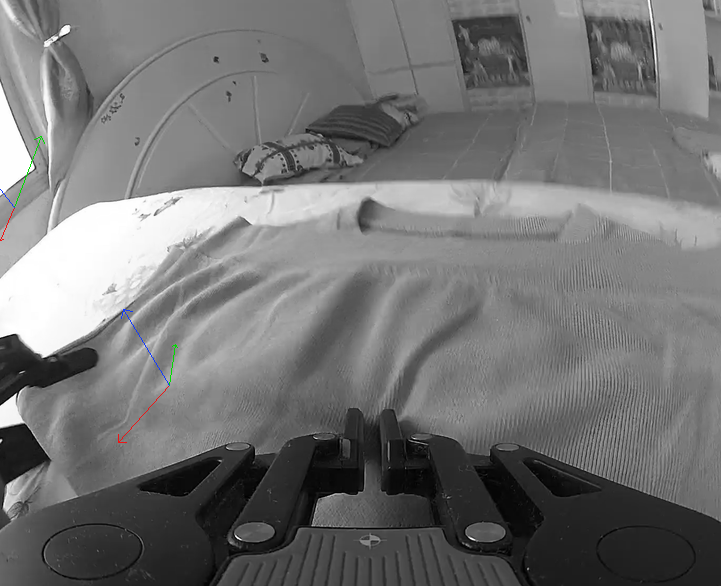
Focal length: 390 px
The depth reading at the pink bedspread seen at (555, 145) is 0.98 m.
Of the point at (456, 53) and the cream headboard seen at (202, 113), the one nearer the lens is the cream headboard seen at (202, 113).
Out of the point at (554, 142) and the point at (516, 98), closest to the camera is the point at (554, 142).
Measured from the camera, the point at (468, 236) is 0.25 m away.
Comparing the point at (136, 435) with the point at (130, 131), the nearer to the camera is the point at (136, 435).
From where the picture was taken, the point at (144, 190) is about 1.05 m away.
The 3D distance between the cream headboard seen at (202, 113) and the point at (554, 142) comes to 1.14 m.
